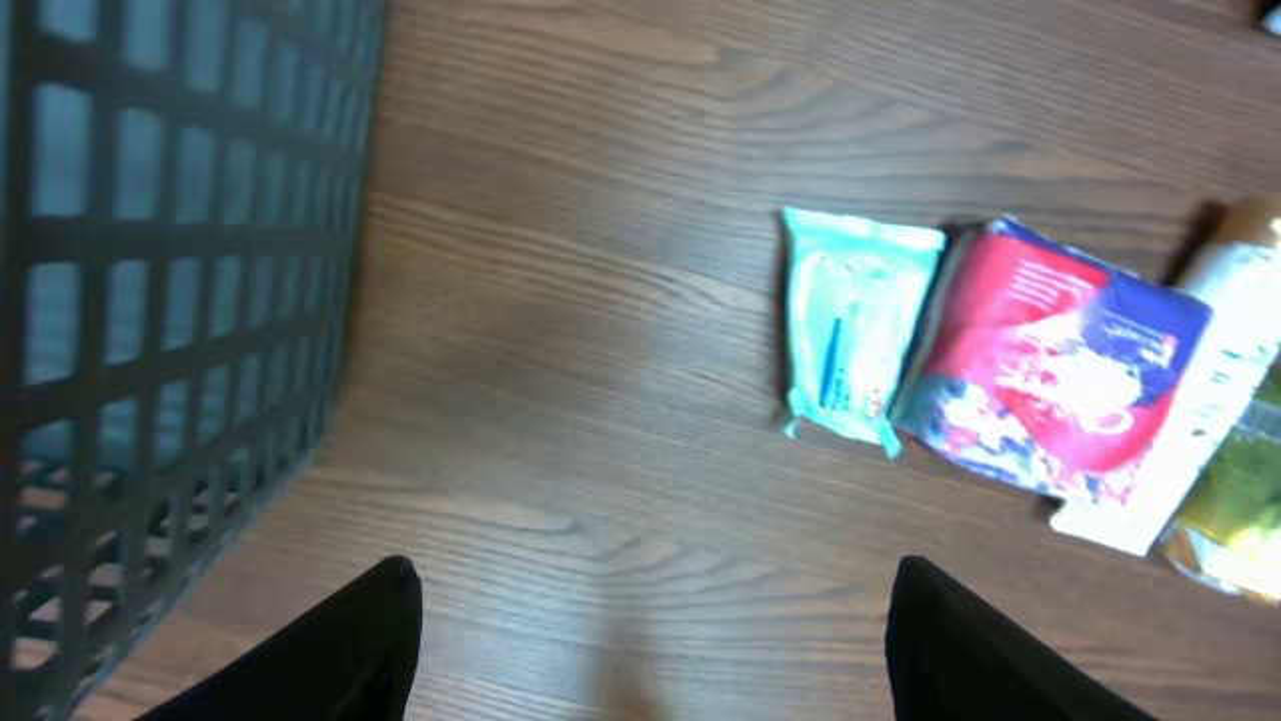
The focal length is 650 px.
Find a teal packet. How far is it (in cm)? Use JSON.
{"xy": [865, 261], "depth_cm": 35.1}
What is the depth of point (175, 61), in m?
0.160
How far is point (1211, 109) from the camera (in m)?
0.367
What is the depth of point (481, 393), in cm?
38.4
